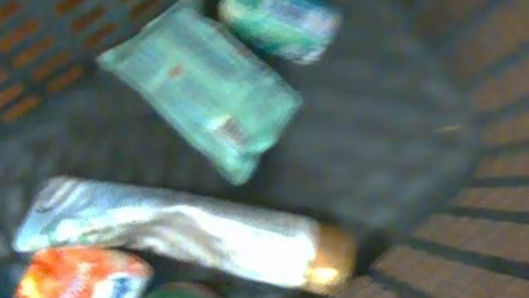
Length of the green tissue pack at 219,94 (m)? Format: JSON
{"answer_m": 0.120}

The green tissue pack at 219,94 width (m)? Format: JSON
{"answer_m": 0.072}

